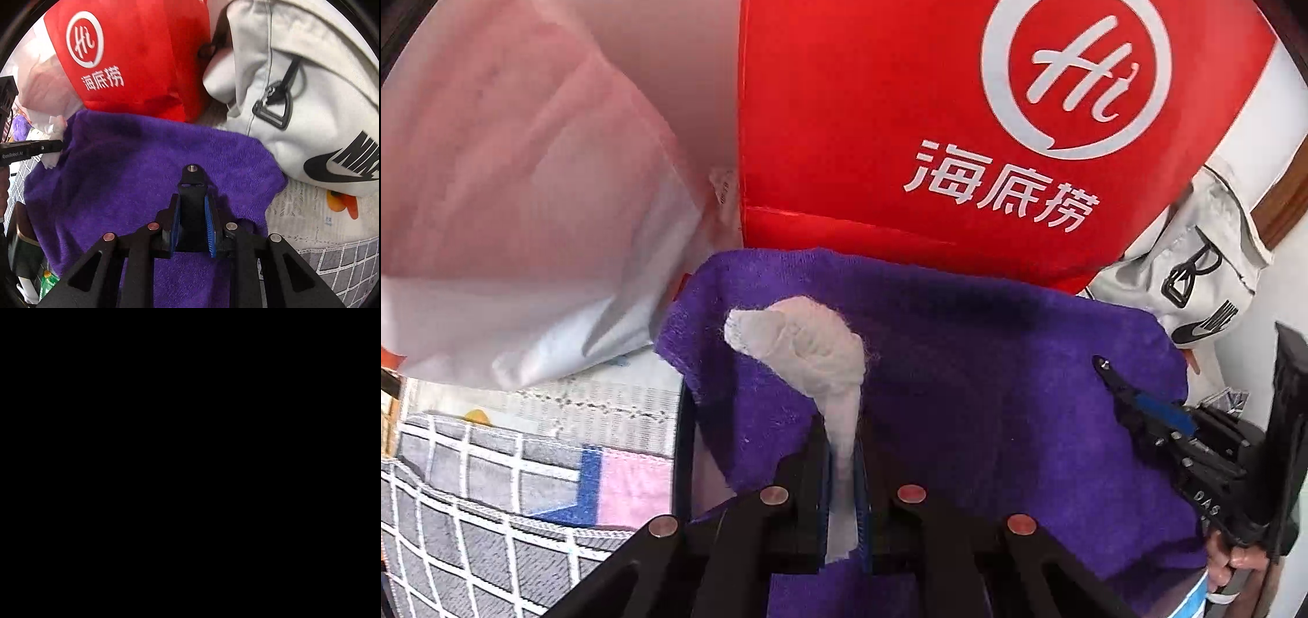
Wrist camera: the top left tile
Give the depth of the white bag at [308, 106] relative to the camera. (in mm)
80 millimeters, roughly.
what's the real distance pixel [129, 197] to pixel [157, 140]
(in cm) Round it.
Just about 7 centimeters.
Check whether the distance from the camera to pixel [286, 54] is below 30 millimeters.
No
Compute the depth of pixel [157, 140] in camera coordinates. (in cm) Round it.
Its depth is about 17 centimeters.
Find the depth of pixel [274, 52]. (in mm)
Depth: 76 millimeters.
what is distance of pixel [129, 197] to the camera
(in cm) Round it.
The depth is 14 centimeters.
